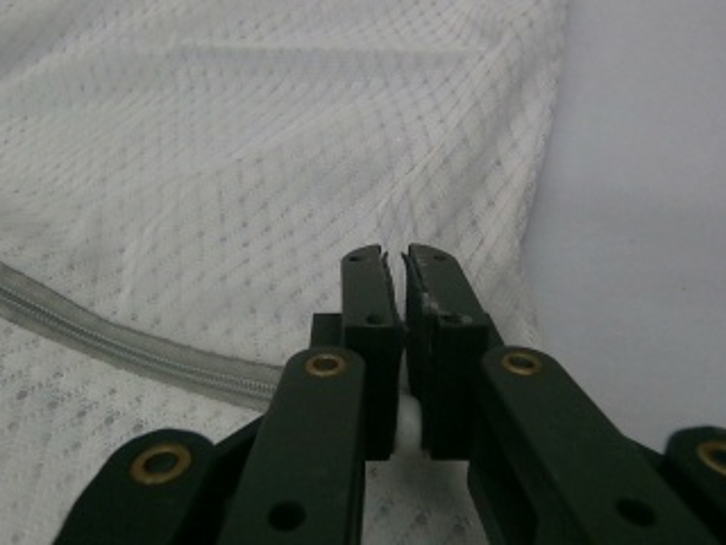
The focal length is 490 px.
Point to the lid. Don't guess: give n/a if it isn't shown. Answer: n/a
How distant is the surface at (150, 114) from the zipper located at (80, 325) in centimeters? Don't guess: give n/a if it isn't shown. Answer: about 8.9 centimeters
